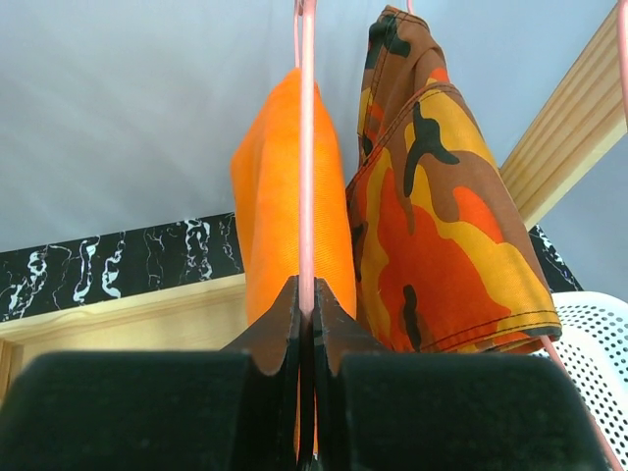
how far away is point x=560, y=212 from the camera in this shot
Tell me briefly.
The camera is 66.9 cm from point x=560, y=212.
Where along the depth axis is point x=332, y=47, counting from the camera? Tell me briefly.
Maybe 43.7 cm.
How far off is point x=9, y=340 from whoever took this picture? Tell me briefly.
47.6 cm from the camera.
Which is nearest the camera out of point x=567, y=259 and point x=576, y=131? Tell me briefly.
Point x=576, y=131 is nearer.
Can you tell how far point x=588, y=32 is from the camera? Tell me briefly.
53.0 cm or so.
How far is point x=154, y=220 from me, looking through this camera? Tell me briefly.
Depth: 61.3 cm.
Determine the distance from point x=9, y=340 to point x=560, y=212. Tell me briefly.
Approximately 85.9 cm.
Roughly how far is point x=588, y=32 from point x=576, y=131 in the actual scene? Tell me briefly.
Around 43.7 cm.
